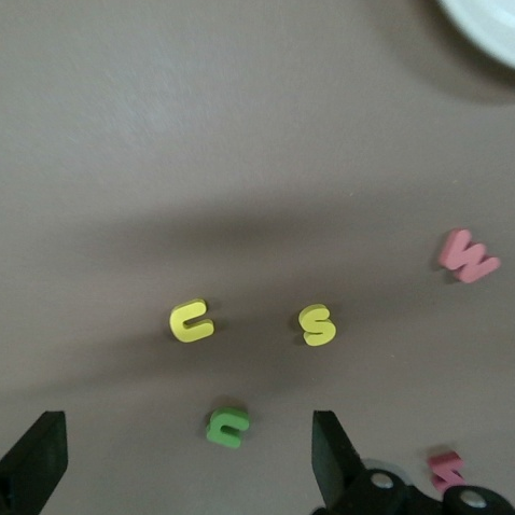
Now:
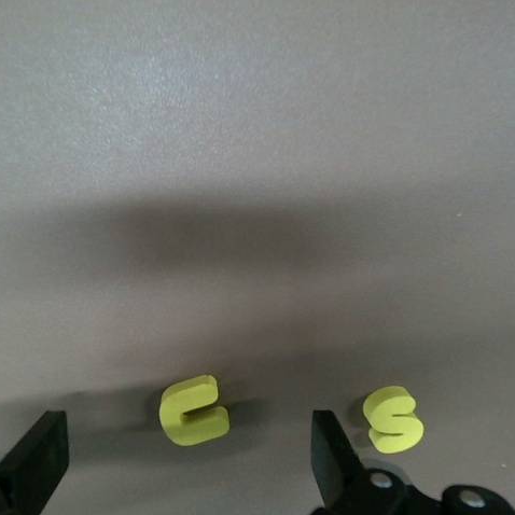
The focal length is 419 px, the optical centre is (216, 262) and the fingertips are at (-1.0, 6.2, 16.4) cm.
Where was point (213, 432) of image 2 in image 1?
[204, 333]
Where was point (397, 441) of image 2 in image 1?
[319, 337]
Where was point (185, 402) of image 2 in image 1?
[186, 314]
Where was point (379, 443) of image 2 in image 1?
[308, 339]
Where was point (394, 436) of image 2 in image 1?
[317, 335]
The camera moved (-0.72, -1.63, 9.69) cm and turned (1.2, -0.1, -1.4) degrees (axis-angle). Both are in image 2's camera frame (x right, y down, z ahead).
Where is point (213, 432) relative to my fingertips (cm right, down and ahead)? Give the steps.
In image 1: (204, 333)
Lens distortion: small
With the camera's turn undone = (204, 333) rotated by (-1.2, 0.1, 1.4) degrees = (203, 342)
Disparity in y = 342 − 432 = -90 px
Pixels from centre = 342 − 262 = 80 px
Depth = (focal length × move down − pixels from centre × move ahead) ÷ disparity = (419 × (-1.63) − 80 × 9.69) ÷ (-90) = (-682.97 − 775.2) ÷ (-90) = -1458.17 ÷ (-90) = 16.2 cm
Right of the camera = (x − centre x) × depth ÷ focal length = (213 − 216) × 16.2 ÷ 419 = -0.1 cm
Down from the camera = (y − centre y) × depth ÷ focal length = (432 − 262) × 16.2 ÷ 419 = 6.6 cm
Offset = (right, down, depth) − fingertips = (-0.1, 6.6, 16.2) − (-1.0, 6.2, 16.4) = (0.9, 0.4, -0.2) cm
Would the fingertips close on that exact spot? yes
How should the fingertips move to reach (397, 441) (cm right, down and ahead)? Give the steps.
In image 1: (319, 337)
Lens distortion: small
With the camera's turn undone = (319, 337) rotated by (-1.2, 0.1, 1.4) degrees = (318, 349)
Disparity in y = 349 − 441 = -92 px
Pixels from centre = 349 − 262 = 87 px
Depth = (focal length × move down − pixels from centre × move ahead) ÷ disparity = (419 × (-1.63) − 87 × 9.69) ÷ (-92) = (-682.97 − 843.03) ÷ (-92) = -1526 ÷ (-92) = 16.6 cm
Right of the camera = (x − centre x) × depth ÷ focal length = (397 − 216) × 16.6 ÷ 419 = 7.2 cm
Down from the camera = (y − centre y) × depth ÷ focal length = (441 − 262) × 16.6 ÷ 419 = 7.1 cm
Offset = (right, down, depth) − fingertips = (7.2, 7.1, 16.6) − (-1.0, 6.2, 16.4) = (8.2, 0.9, 0.2) cm
Would the fingertips close on that exact spot? no
